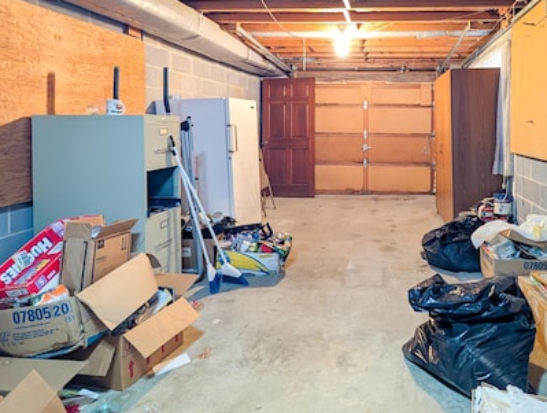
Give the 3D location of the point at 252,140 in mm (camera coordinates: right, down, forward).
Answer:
(-217, -712, 4791)

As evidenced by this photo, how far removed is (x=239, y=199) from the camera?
14.6 ft

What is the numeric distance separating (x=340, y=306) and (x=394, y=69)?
6129 mm

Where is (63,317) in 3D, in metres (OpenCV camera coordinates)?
(-0.89, 0.46, 2.01)

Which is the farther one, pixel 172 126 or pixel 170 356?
pixel 172 126

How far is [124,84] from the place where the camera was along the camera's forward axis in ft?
11.7

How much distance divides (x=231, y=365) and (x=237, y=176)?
230cm

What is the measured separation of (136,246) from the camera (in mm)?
2781

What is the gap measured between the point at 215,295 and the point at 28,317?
150cm

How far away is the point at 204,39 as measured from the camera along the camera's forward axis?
4.12 m

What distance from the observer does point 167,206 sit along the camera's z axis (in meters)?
3.21

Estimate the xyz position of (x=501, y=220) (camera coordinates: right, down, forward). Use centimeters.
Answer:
(195, 11, 381)

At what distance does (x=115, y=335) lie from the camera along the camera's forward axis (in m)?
2.19

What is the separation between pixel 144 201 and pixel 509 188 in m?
3.50

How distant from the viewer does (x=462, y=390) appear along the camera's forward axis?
2.06 metres

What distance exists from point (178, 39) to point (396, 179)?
5047 millimetres

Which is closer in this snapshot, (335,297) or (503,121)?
(335,297)

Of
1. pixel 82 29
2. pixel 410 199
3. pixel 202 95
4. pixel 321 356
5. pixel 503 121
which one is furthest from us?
pixel 410 199

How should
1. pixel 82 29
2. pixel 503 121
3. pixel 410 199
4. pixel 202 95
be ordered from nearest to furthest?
pixel 82 29, pixel 503 121, pixel 202 95, pixel 410 199

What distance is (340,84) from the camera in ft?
25.5

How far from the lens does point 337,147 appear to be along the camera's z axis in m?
7.97

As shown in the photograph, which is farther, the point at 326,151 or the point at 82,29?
the point at 326,151

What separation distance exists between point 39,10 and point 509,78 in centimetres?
393
